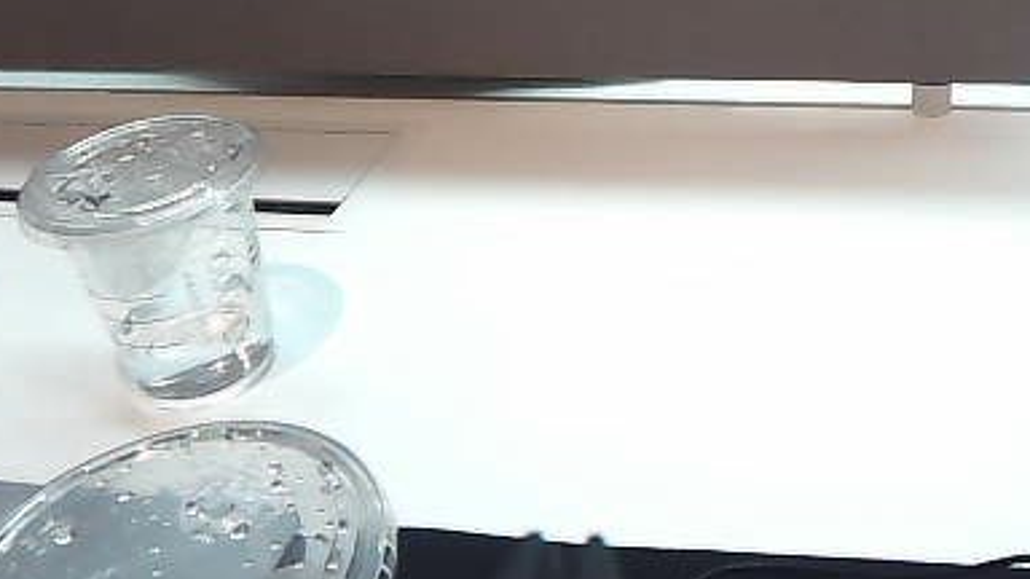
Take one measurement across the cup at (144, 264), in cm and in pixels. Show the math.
True size ≈ 12.4 cm
Endpoints: (135, 121), (154, 401)
Apparent size = √((154 − 135)² + (401 − 121)²) = 281 px
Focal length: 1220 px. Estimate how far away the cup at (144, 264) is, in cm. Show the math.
Distance = focal length × true size ÷ apparent size = 1220 × 12.4 ÷ 281 = 53.8 cm
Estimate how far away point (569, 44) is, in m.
0.75
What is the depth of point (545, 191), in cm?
68.2
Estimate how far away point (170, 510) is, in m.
0.28
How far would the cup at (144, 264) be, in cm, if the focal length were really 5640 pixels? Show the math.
Distance = focal length × true size ÷ apparent size = 5640 × 12.4 ÷ 281 = 248.9 cm
